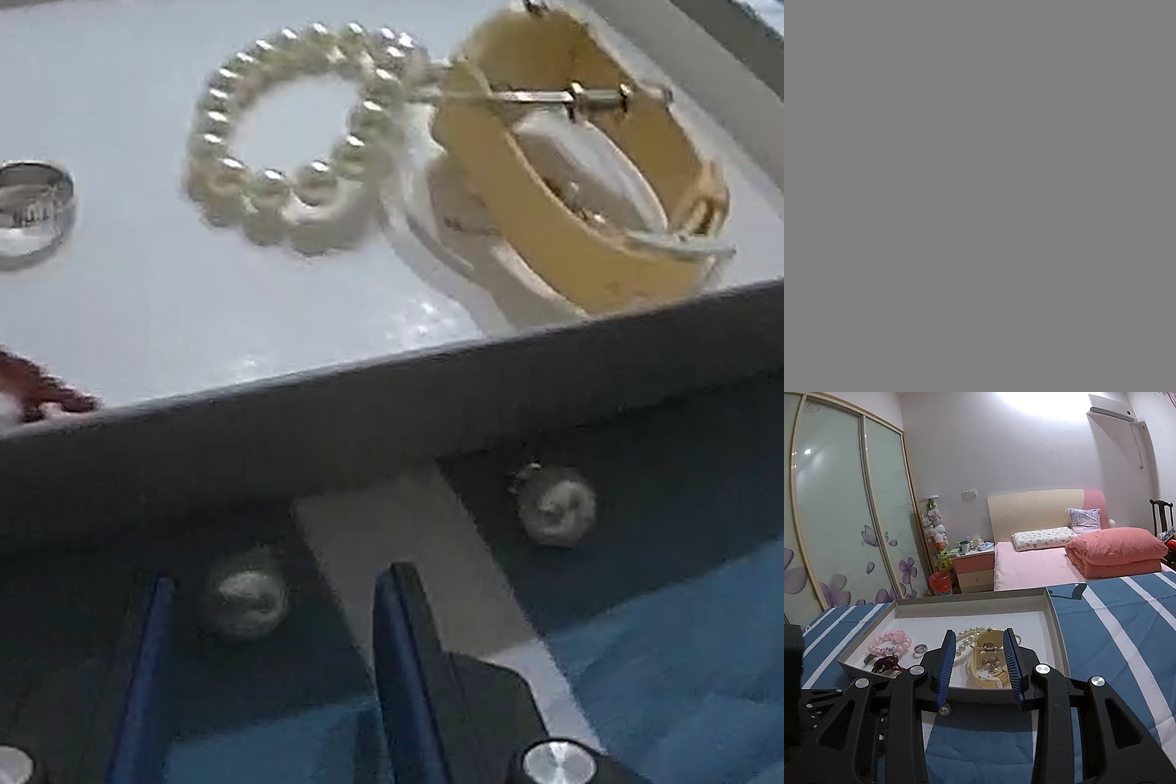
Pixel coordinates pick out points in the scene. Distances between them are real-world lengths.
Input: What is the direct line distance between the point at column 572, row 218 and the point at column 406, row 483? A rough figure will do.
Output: 62 millimetres
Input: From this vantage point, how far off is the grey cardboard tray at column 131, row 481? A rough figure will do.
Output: 125 millimetres
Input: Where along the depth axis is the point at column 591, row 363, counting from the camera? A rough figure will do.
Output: 147 millimetres
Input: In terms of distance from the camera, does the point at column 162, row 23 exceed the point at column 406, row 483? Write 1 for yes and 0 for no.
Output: 1
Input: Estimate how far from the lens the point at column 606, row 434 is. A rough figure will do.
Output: 170 millimetres
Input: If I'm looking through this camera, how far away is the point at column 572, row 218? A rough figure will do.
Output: 176 millimetres
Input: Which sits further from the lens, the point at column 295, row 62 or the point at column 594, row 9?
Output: The point at column 594, row 9
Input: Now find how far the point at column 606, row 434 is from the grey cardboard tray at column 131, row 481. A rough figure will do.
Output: 89 millimetres
